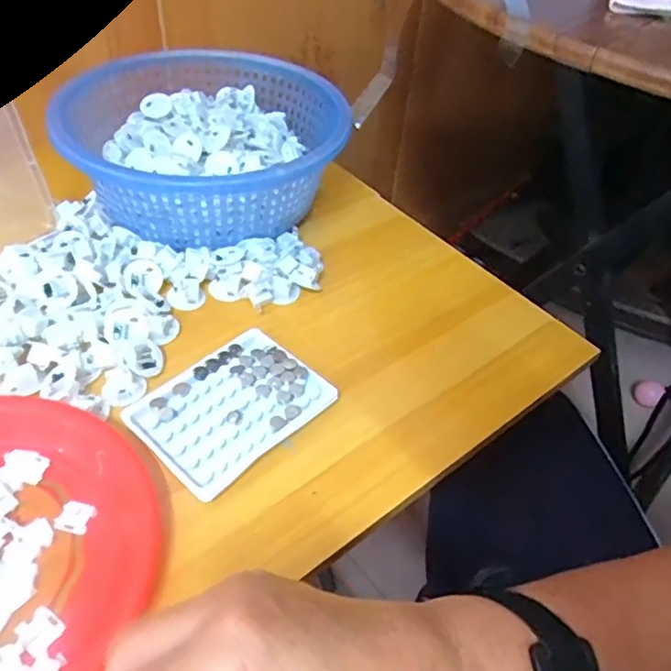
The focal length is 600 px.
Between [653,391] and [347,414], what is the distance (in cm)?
84.6

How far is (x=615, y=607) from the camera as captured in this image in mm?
278

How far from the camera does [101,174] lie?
0.493 metres

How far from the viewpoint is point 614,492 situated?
519mm

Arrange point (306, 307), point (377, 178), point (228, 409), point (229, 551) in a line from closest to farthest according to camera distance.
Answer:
point (229, 551) < point (228, 409) < point (306, 307) < point (377, 178)

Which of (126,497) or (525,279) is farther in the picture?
(525,279)

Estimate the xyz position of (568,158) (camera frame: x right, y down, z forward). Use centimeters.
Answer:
(26.9, -20.5, 69.1)

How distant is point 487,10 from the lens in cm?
46.3

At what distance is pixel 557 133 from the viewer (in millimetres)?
679

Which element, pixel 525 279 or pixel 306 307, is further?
pixel 525 279

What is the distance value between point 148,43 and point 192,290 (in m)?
0.366

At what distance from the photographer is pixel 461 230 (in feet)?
4.456

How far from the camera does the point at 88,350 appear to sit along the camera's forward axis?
0.467m

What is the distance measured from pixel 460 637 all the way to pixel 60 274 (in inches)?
16.19

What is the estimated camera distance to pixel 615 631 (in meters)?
0.269

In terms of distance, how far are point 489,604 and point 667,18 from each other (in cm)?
43.7

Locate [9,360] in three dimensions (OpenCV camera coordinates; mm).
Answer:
(-246, 19, 451)

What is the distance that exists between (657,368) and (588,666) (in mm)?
1112

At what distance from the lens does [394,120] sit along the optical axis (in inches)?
41.61

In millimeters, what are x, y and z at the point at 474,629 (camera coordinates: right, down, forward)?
(55, 116, 236)

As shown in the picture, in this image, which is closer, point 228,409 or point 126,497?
point 126,497

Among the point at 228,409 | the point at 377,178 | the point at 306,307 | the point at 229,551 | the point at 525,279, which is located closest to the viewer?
the point at 229,551

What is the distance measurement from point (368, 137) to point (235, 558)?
34.69 inches
